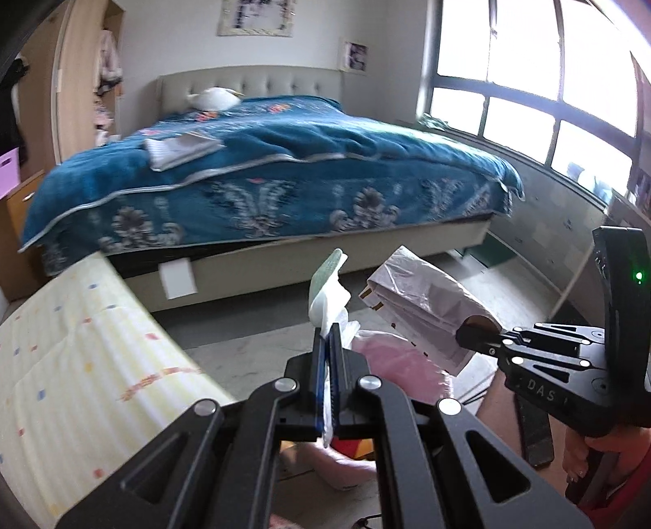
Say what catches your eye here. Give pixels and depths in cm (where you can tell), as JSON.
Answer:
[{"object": "blue flowered blanket", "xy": [285, 170], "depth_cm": 51.6}, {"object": "pale yellow mat", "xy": [80, 346]}, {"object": "pink liner", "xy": [391, 363], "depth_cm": 46.2}]

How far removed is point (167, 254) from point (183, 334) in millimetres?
320

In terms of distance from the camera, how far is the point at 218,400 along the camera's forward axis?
0.679 feet

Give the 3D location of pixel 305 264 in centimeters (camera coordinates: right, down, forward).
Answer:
(-5.7, -0.1, 72.9)

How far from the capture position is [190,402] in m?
0.18

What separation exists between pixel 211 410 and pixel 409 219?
2.528 ft

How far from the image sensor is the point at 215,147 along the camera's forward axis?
17.04 inches

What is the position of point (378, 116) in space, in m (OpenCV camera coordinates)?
(0.577, -1.613, 2.378)

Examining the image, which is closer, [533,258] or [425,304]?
[425,304]

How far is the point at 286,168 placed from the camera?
51.3 cm

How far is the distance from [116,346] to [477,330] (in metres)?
0.35

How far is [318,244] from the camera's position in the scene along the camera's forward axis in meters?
0.70

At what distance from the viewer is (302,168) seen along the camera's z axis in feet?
1.74

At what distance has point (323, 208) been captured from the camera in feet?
2.00

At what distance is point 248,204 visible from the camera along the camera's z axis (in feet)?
1.72

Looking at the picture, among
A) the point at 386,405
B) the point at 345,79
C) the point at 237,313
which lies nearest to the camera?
the point at 386,405

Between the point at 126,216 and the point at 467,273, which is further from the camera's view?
the point at 467,273

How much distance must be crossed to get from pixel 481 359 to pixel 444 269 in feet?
1.70
